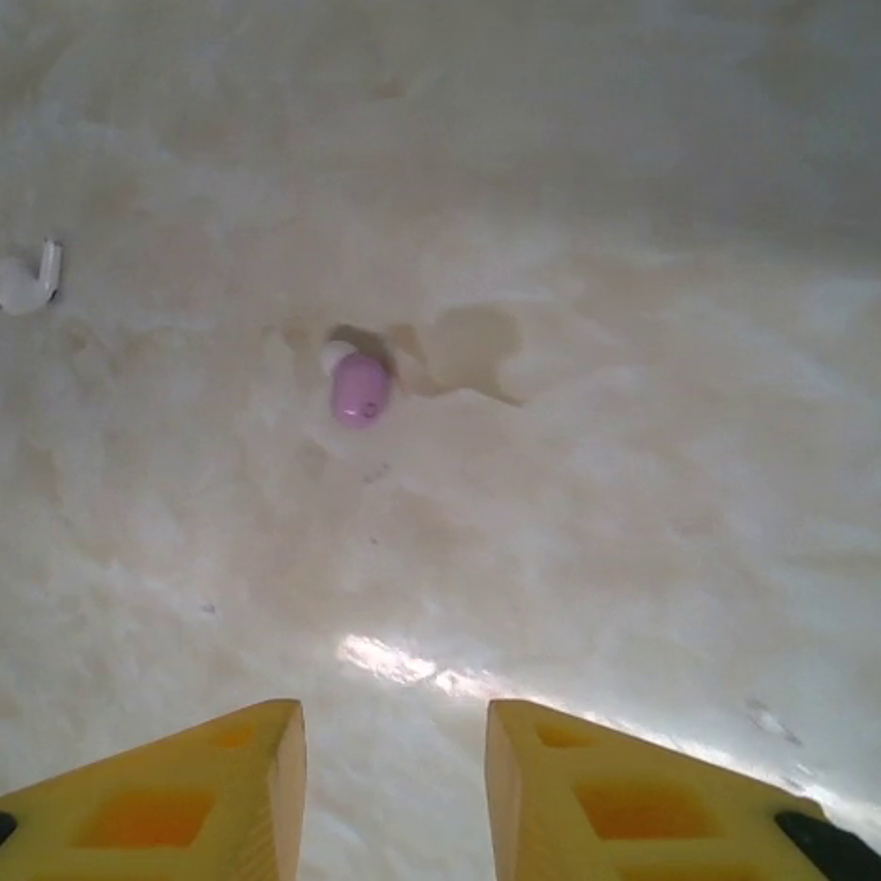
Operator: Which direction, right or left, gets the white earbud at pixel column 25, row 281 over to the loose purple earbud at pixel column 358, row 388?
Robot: Right.
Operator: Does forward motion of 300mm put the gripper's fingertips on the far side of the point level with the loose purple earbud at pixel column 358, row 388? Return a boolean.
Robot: True
